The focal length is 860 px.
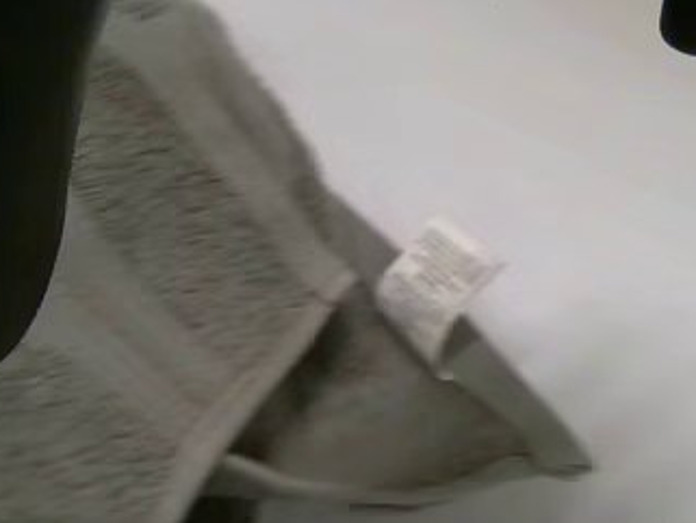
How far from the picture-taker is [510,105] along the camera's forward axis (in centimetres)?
48.1

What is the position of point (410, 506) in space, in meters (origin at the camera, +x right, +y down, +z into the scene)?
(0.019, 0.071, 0.248)

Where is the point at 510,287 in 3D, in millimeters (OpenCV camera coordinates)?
(67, 11, 347)

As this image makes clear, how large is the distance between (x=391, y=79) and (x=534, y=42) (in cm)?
13.8

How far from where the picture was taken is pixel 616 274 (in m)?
0.367

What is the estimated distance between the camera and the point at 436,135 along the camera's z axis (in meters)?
0.439

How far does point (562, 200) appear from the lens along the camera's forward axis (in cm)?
40.8

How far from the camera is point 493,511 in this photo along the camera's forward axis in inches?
9.97

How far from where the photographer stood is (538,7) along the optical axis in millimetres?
615

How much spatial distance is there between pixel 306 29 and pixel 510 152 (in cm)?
15.5

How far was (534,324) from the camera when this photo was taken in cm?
33.2

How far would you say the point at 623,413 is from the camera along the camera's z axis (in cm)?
29.9

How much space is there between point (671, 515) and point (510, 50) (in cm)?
35.4

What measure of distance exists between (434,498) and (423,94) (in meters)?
0.277

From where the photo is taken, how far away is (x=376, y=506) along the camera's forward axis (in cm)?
24.7

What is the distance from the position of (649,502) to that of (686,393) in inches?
2.43

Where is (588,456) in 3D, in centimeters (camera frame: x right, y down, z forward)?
(8.0, 6.5, 27.5)
